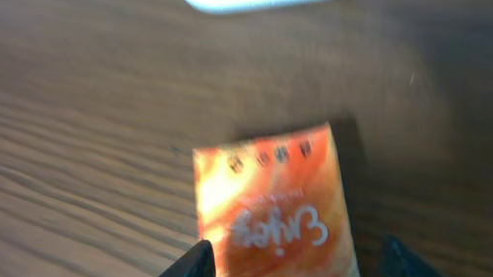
The small orange tissue packet @ [273, 219] sits 0.100 meters from the camera.
The TCP must translate sideways to align with the small orange tissue packet @ [273, 219], by 0.005 meters left.
The vertical component of the small orange tissue packet @ [273, 219]'s offset from the gripper axis, in the wrist image, is 0.009 meters up.
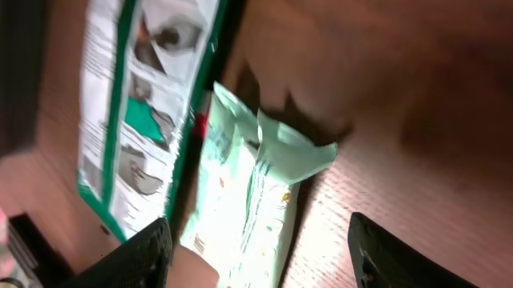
The pouch @ [249, 209] sits 0.136 meters from the camera.
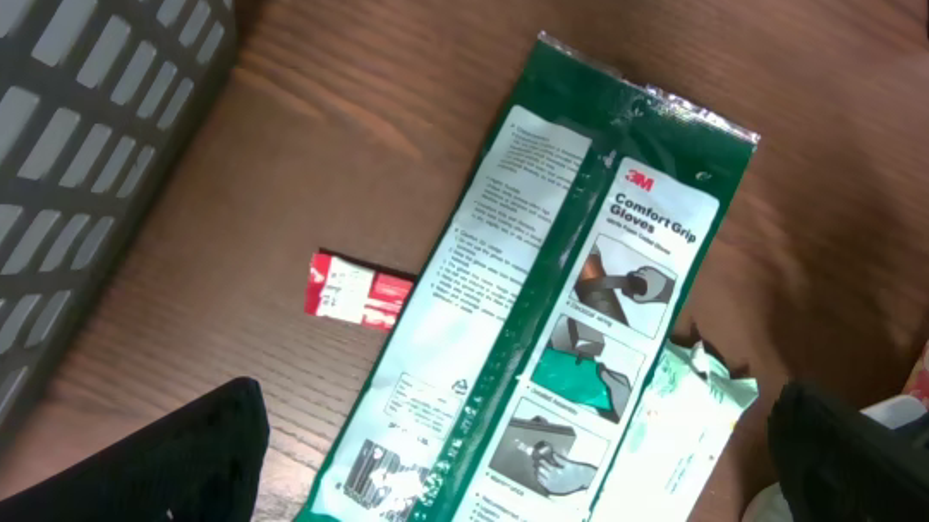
The small red packet sits 0.304 meters from the camera.
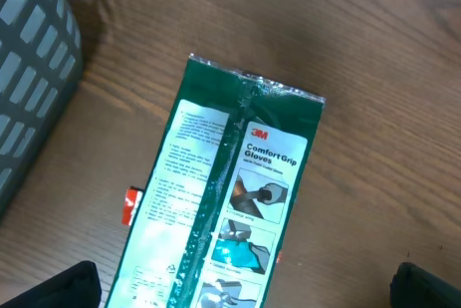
The green glove pack @ [232, 205] sits 0.296 meters from the camera.
